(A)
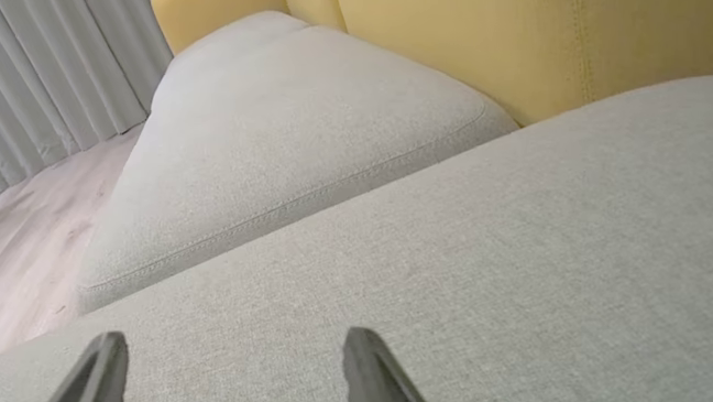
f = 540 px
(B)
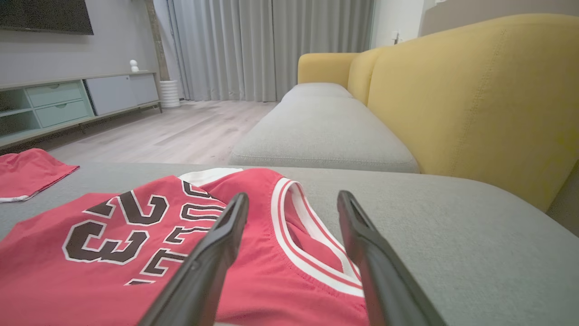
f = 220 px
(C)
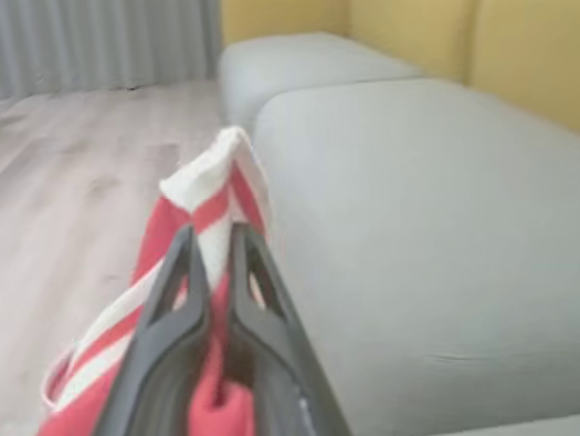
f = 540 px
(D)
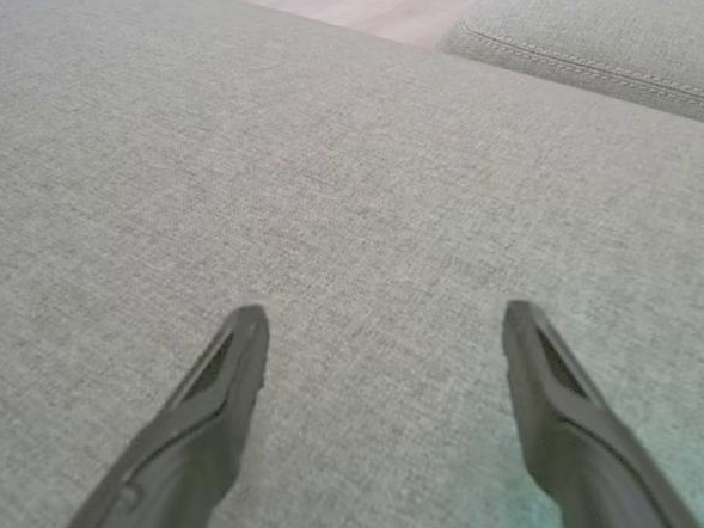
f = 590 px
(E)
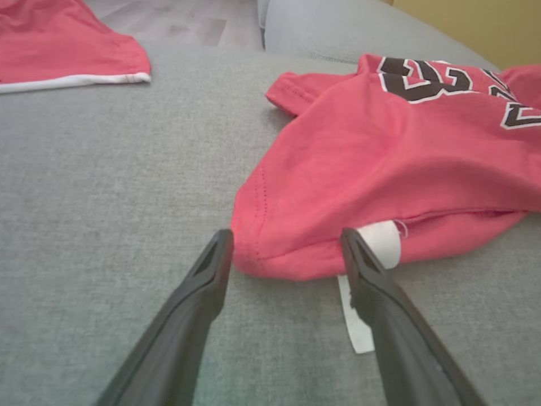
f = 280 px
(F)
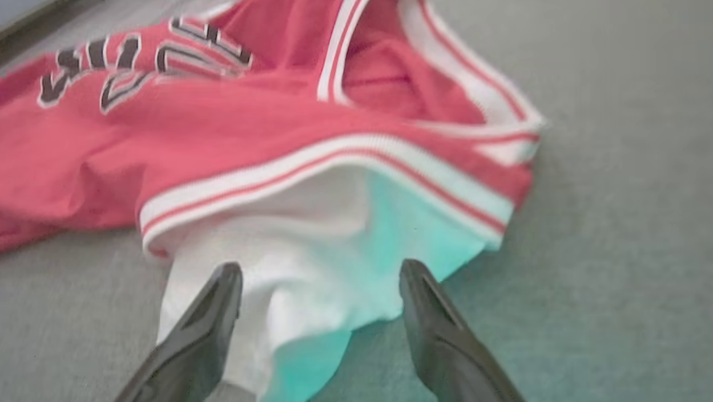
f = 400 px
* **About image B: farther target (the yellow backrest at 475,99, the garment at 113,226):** yellow backrest
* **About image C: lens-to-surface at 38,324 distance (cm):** 113.0
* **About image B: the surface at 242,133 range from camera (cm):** 200.3
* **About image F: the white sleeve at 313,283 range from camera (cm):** 12.4
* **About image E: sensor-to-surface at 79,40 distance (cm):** 25.5
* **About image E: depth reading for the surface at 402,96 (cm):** 21.6
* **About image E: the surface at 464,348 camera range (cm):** 11.4
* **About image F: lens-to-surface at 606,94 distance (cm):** 20.7
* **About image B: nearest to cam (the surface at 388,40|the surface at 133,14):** surface at 388,40
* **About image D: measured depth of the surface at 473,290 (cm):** 13.4
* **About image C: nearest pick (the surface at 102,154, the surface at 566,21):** surface at 566,21
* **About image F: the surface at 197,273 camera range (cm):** 13.9
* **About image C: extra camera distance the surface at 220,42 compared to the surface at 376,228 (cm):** 270.6
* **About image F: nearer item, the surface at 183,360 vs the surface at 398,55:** surface at 183,360
